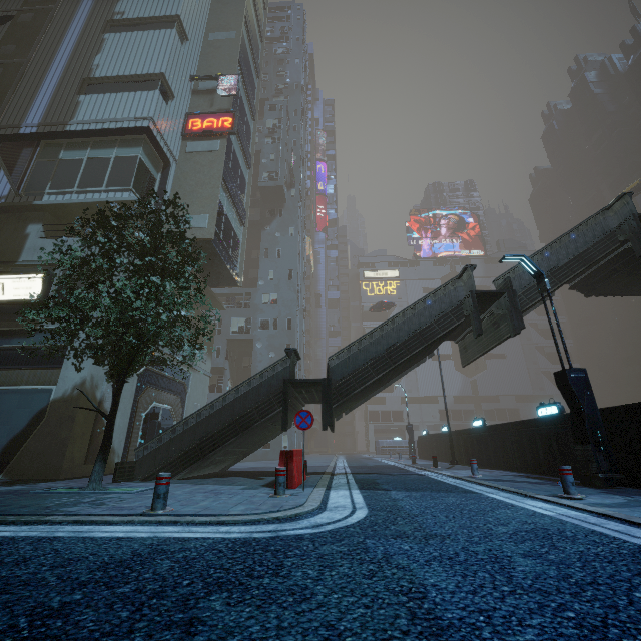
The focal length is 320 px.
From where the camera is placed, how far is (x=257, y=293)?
119 feet

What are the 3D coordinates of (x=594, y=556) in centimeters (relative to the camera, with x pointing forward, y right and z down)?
(310, 265, 228)

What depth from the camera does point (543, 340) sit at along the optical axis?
3039 inches

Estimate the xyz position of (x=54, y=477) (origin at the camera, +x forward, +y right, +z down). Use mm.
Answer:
(11203, -9295, 5479)

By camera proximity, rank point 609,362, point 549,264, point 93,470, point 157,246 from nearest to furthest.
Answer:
point 93,470, point 157,246, point 549,264, point 609,362

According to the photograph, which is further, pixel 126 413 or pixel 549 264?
pixel 126 413

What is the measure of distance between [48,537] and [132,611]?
2.84 meters

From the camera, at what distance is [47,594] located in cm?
236

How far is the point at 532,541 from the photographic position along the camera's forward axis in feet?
11.8

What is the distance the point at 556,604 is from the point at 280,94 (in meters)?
59.3

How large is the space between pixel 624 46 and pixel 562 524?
108 m

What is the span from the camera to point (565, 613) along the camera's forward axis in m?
2.04

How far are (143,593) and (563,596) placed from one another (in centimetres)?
303

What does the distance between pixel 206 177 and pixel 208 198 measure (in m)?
1.71

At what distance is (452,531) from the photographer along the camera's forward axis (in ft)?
13.3

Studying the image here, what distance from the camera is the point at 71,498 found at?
6.68 m

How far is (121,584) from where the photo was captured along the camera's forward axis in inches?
99.7

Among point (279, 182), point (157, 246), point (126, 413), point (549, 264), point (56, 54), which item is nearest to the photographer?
point (157, 246)

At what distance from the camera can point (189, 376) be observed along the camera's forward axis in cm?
2144

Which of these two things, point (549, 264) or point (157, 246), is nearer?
point (157, 246)

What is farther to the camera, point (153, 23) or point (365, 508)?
point (153, 23)

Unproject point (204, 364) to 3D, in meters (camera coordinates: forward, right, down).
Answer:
(23.67, -8.54, 3.22)

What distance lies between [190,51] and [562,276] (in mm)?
27687
